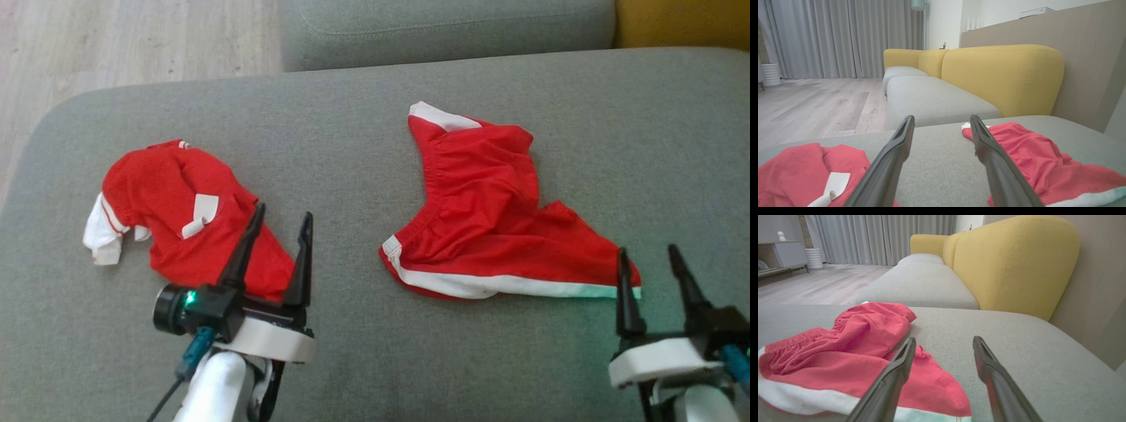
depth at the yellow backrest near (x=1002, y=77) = 0.79 metres.
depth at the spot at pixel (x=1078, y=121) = 0.72 metres.
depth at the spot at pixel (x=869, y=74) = 3.26 metres.
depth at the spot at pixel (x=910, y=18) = 3.18 metres.
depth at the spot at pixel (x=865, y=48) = 3.05 metres.
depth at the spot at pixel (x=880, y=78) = 3.26 metres.
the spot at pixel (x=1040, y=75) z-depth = 0.68 metres.
